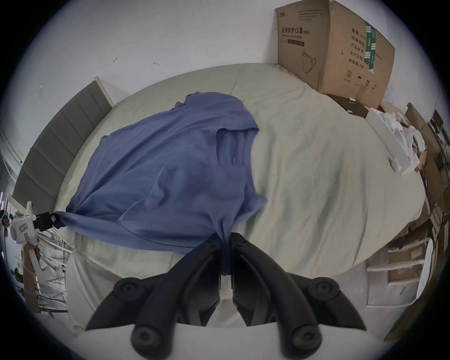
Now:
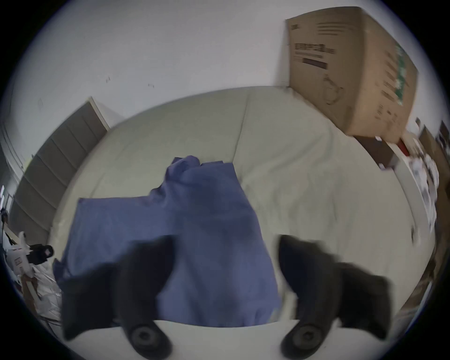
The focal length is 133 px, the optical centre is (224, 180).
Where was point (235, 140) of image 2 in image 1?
[230, 91]
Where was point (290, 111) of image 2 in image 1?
[273, 77]
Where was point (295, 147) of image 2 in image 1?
[273, 93]
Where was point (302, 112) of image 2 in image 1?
[284, 78]
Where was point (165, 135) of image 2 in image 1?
[175, 94]
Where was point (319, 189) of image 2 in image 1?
[289, 111]
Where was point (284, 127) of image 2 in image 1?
[266, 84]
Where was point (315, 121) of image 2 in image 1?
[292, 83]
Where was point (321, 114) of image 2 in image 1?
[300, 80]
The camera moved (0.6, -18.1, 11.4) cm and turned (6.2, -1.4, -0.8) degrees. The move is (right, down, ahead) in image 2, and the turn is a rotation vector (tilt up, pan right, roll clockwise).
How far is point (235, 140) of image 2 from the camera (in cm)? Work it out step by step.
Match in image 1: (230, 91)
Lens distortion: too large to triangulate
Depth: about 35.4 cm
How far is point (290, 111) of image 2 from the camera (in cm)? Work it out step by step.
Match in image 1: (273, 77)
Lens distortion: too large to triangulate
Depth: about 43.5 cm
